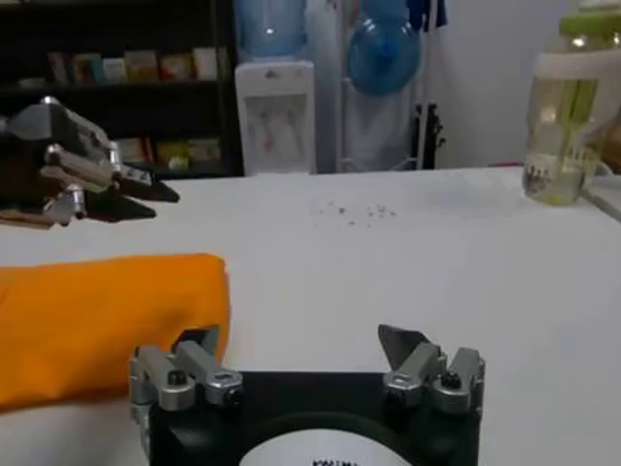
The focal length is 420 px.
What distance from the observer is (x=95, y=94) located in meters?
1.921

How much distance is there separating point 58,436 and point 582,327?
0.418 metres

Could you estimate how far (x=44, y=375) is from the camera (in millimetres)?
317

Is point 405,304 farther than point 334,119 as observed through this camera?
No

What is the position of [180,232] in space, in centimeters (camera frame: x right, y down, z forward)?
(-17.4, -0.1, 54.8)

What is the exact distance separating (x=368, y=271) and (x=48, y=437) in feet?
1.039

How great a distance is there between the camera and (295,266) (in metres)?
0.465

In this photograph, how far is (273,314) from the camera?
39.0 cm

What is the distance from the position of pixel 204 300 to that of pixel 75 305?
13.3 centimetres

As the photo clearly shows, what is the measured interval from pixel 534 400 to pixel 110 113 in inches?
83.48

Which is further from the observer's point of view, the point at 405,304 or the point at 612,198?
the point at 612,198

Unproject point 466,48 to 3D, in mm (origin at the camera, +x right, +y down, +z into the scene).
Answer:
(664, -790, 1849)

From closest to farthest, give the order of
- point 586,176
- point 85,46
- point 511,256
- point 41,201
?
1. point 41,201
2. point 511,256
3. point 586,176
4. point 85,46

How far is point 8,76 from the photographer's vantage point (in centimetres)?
189.1

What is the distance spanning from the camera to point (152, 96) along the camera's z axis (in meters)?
1.929

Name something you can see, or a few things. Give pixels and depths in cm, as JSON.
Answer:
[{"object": "shirt", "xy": [62, 334], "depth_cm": 36.1}]

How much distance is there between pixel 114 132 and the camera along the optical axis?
1.997 metres

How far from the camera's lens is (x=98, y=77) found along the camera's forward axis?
5.974 ft
